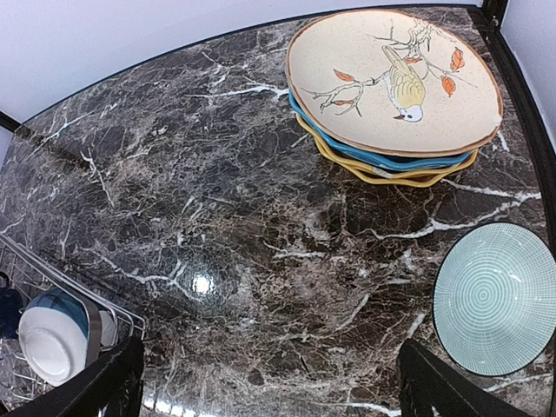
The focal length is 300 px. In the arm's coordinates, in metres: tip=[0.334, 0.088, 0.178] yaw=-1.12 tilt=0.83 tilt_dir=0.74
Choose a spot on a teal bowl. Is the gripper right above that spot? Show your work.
Teal bowl: pixel (495, 286)
Going straight down, the gripper lands at: (329, 329)
Gap right in the image: about 0.147 m
Gap up in the image: about 0.021 m
Image right, in the arm's axes = (cos(yaw), sin(yaw)) = (cos(-1.12), sin(-1.12)) = (0.436, -0.900)
Image up, in the arm's axes = (-sin(yaw), cos(yaw)) = (0.900, 0.436)
Move = gap right * image right + gap up * image up = 0.147 * (0.436, -0.900) + 0.021 * (0.900, 0.436) = (0.083, -0.123) m
Goal = tip + move = (0.334, 0.088) + (0.083, -0.123) = (0.417, -0.035) m
Length of the move = sqrt(0.083^2 + (-0.123)^2) = 0.148 m
Lined up (within 0.02 m)? 0.148 >= 0.02, so no
